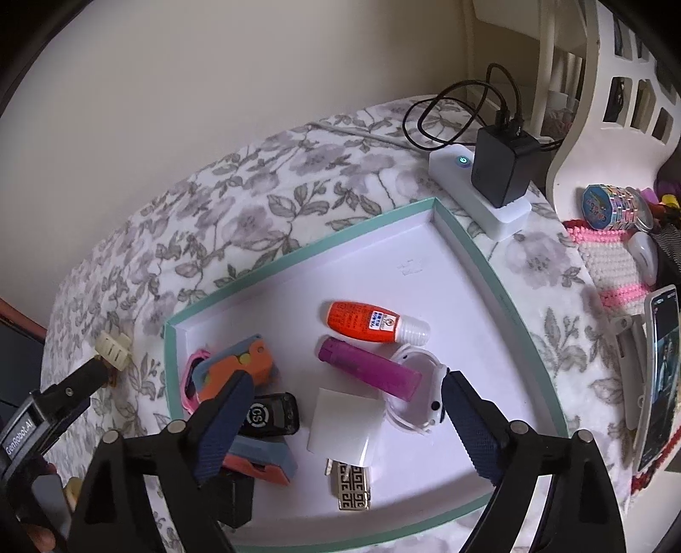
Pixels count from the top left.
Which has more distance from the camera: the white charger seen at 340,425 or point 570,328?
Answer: Point 570,328 is deeper.
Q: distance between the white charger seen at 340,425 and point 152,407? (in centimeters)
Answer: The distance is about 24.4 cm.
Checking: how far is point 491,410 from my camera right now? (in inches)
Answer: I'd estimate 2.9 in.
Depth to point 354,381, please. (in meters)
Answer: Roughly 0.191 m.
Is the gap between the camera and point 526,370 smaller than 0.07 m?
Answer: No.
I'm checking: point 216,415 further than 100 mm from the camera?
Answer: No.
